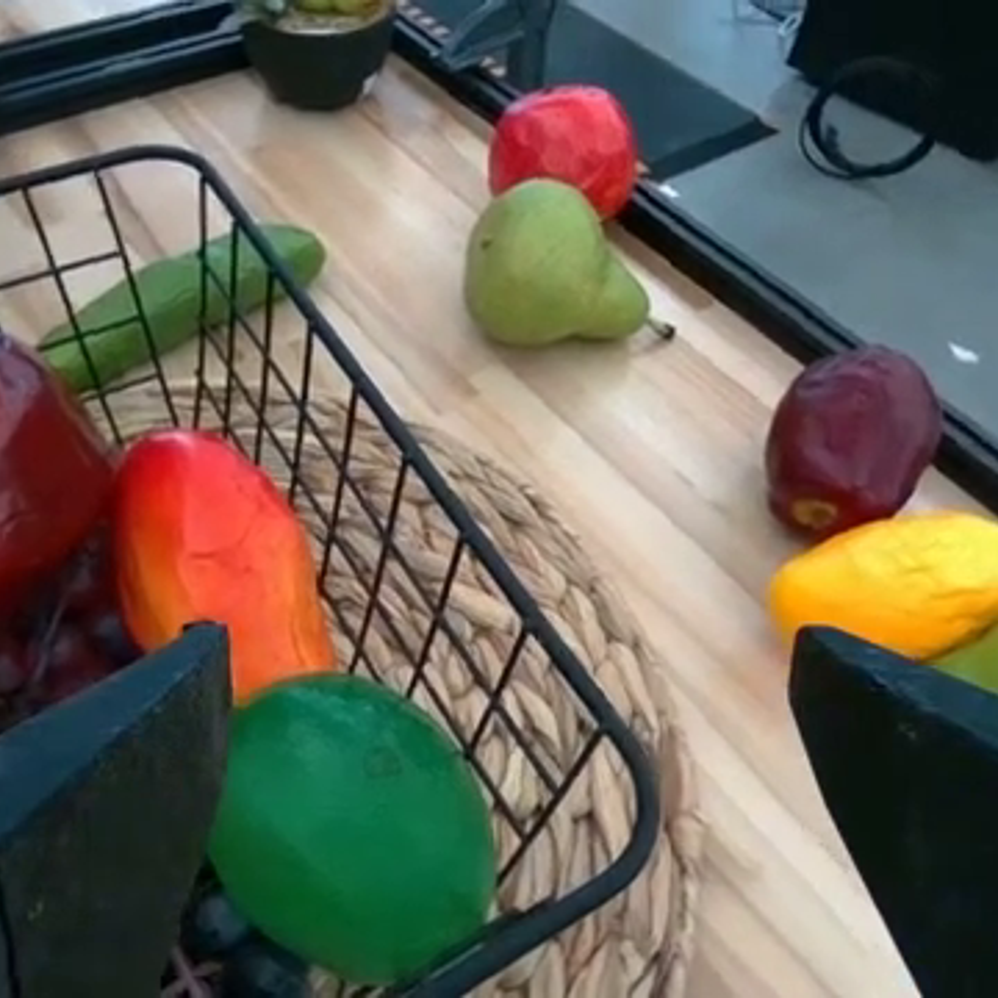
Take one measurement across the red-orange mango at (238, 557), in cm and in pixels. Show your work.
True span ≈ 6.1 cm
Endpoints: (114, 587), (309, 541)
Span in pixels = √((309 - 114)² + (587 - 541)²) = 200 px
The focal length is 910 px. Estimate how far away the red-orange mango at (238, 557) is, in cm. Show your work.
Distance = focal length × true span / span in pixels = 910 × 6.1 / 200 = 27.8 cm
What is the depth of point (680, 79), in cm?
230.6
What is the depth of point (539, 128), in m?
0.468
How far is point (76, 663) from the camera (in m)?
0.283
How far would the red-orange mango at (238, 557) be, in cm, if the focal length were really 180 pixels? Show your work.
Distance = focal length × true span / span in pixels = 180 × 6.1 / 200 = 5.5 cm
